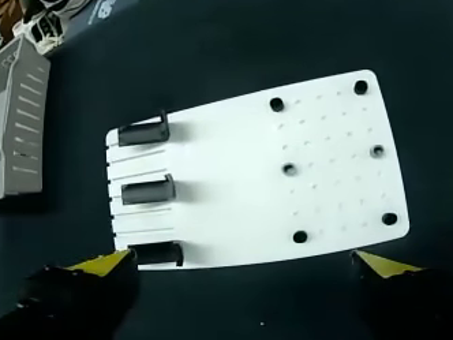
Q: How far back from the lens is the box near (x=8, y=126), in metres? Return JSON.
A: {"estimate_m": 0.290}
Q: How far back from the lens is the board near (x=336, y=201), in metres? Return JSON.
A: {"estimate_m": 0.240}
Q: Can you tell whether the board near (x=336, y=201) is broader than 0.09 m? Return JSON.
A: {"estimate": true}
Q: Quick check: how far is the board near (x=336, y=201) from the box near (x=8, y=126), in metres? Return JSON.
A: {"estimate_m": 0.406}
